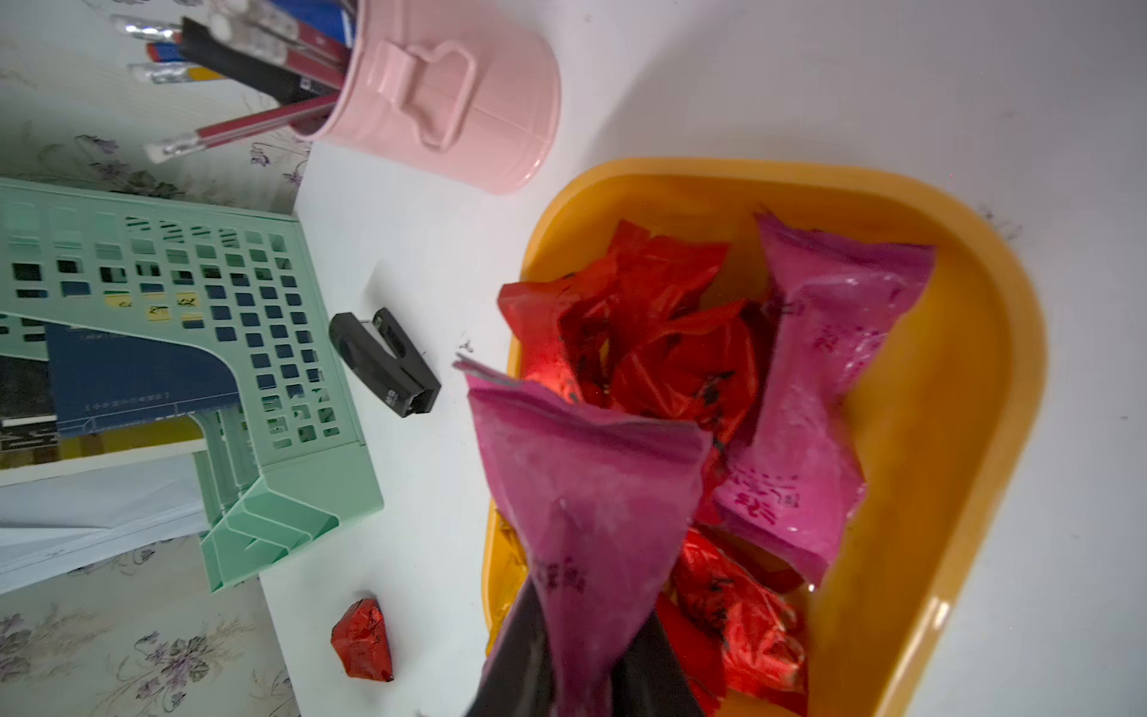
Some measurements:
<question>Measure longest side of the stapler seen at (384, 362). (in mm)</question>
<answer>about 100 millimetres</answer>
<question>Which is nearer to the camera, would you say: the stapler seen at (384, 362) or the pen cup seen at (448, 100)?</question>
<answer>the pen cup</answer>
